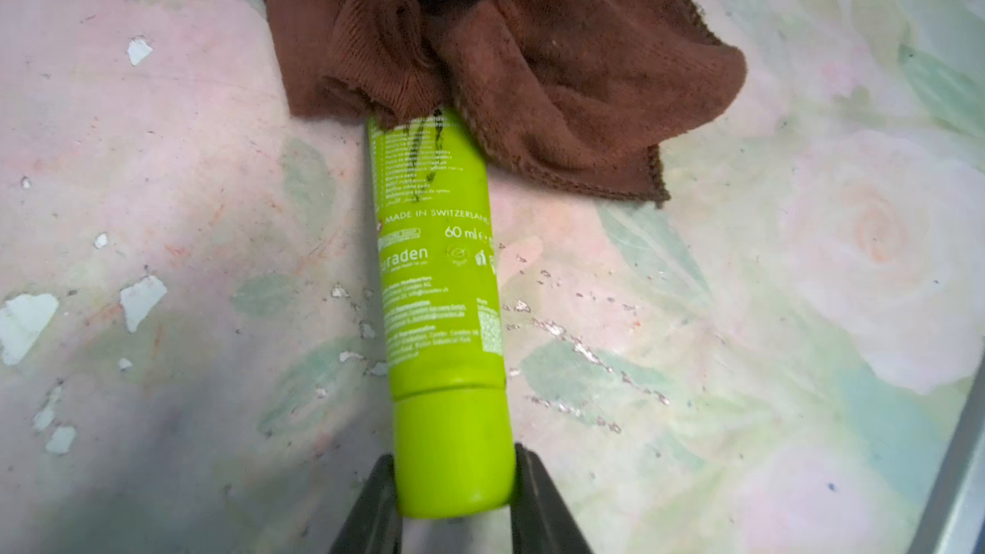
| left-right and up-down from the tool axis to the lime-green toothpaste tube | Left by 0.01 m, then up by 0.04 m |
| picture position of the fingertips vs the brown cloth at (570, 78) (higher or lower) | Lower |
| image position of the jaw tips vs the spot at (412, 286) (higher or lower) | Lower |
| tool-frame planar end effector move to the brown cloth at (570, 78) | Right by 0.04 m, then up by 0.08 m |
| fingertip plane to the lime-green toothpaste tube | 0.02 m |
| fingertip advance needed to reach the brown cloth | 0.07 m |
